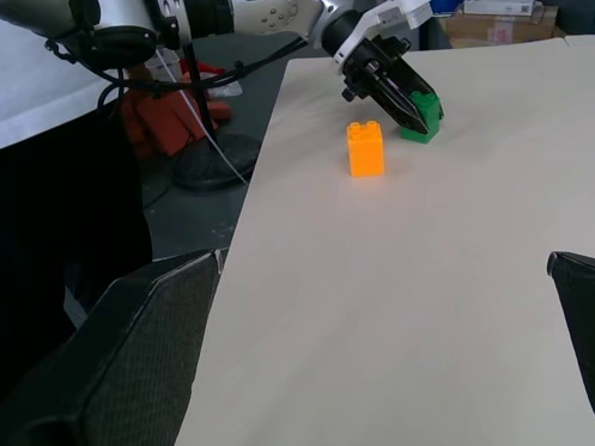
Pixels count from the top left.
lens-to-orange-yellow cube located at (366, 150) distance ... 0.425 m
the orange-yellow cube located at (366, 150) span ... 0.050 m
estimated width of the orange-yellow cube located at (366, 150) ... 0.032 m
the green cube located at (431, 115) distance to camera ... 0.459 m
